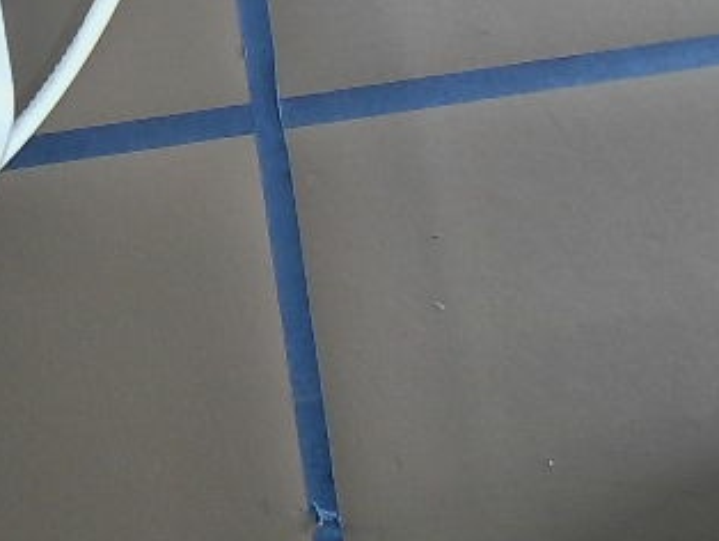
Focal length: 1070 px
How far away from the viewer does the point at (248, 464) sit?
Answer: 35.1 cm.
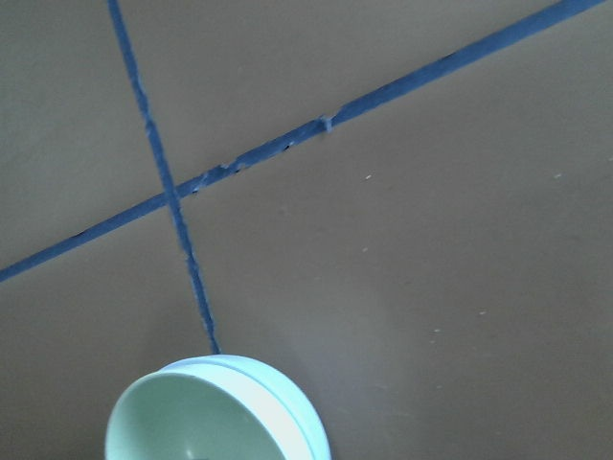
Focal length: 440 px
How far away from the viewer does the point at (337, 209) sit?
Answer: 28.0 cm.
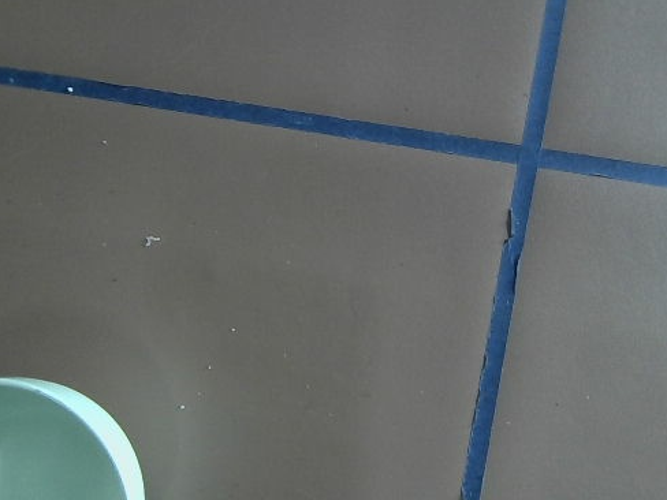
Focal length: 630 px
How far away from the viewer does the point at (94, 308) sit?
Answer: 35.4 cm.
